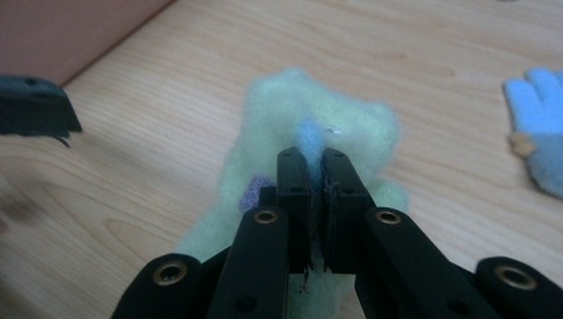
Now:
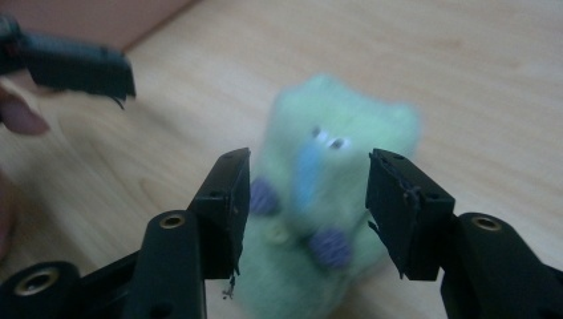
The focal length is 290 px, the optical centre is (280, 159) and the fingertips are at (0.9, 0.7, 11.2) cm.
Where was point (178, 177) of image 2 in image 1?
[148, 213]
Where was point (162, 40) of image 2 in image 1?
[111, 67]
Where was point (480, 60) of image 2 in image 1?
[422, 71]
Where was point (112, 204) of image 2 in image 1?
[75, 252]
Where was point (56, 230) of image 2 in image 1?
[9, 292]
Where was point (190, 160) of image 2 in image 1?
[159, 193]
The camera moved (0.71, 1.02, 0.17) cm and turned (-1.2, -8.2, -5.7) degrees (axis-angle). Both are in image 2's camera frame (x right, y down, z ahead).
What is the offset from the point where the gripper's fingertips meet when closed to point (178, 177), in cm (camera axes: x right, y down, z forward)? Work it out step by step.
In image 1: (148, 213)
Lens distortion: small
Corrected for the turn = (148, 213) rotated by (1.2, 8.2, 5.7) degrees = (192, 193)
Disparity in y = 193 − 177 = 16 px
Pixels from centre = 193 − 159 = 34 px
Depth = (focal length × move down − pixels from centre × move ahead) / disparity = (290 × 1.02 − 34 × 0.17) / 16 = (295.8 − 5.78) / 16 = 290.02 / 16 = 18.1 cm
Right of the camera = (x − centre x) × depth / focal length = (178 − 280) × 18.1 / 290 = -6.4 cm
Down from the camera = (y − centre y) × depth / focal length = (177 − 159) × 18.1 / 290 = 1.1 cm
Offset = (right, down, depth) − fingertips = (-6.4, 1.1, 18.1) − (0.9, 0.7, 11.2) = (-7.3, 0.4, 6.9) cm
Would closing now pinch that exact spot? no
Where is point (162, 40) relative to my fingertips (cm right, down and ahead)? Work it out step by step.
In image 1: (111, 67)
Lens distortion: small
Corrected for the turn = (111, 67) rotated by (1.2, 8.2, 5.7) degrees = (171, 53)
Disparity in y = 53 − 40 = 13 px
Pixels from centre = 53 − 159 = -106 px
Depth = (focal length × move down − pixels from centre × move ahead) / disparity = (290 × 1.02 − (-106) × 0.17) / 13 = (295.8 − (-18.02)) / 13 = 313.82 / 13 = 24.1 cm
Right of the camera ≈ -10.0 cm
Down from the camera ≈ -10.0 cm
Offset = (right, down, depth) − fingertips = (-10.0, -10.0, 24.1) − (0.9, 0.7, 11.2) = (-10.9, -10.7, 12.9) cm
Would closing now pinch that exact spot? no
